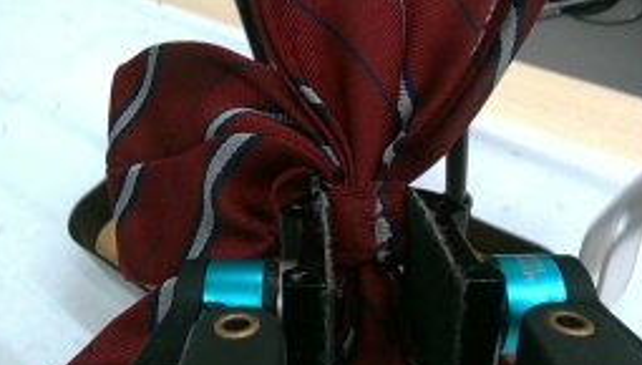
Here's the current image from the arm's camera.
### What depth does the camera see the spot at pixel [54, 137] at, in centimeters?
32.8

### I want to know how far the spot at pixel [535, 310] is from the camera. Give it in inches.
2.8

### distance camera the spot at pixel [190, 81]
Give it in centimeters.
13.2

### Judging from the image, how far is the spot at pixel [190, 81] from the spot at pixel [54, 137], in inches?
9.3

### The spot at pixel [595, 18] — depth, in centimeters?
135.4

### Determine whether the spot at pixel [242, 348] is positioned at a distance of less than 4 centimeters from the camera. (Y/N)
N

